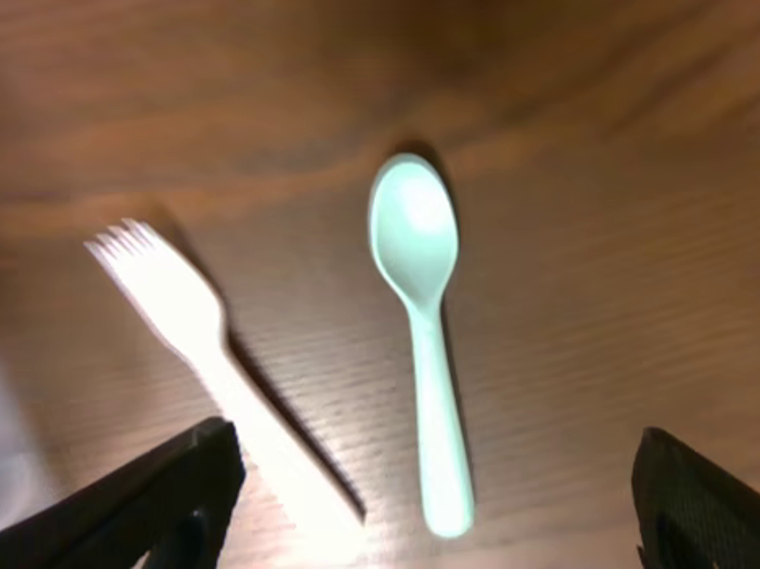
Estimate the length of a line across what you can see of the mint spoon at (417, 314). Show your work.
True size ~ 16.0 cm
Edges: (408, 152), (431, 531)
Size in pixels = sqrt((431 - 408)**2 + (531 - 152)**2) = 380 px
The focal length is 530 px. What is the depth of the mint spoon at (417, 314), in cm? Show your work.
Distance from the camera = focal length * true size / size in pixels = 530 * 16.0 / 380 = 22.3 cm
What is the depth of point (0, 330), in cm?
20.5
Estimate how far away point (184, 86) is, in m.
0.194
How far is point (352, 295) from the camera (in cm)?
21.1
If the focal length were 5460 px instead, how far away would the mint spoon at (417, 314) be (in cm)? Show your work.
Distance from the camera = focal length * true size / size in pixels = 5460 * 16.0 / 380 = 229.9 cm
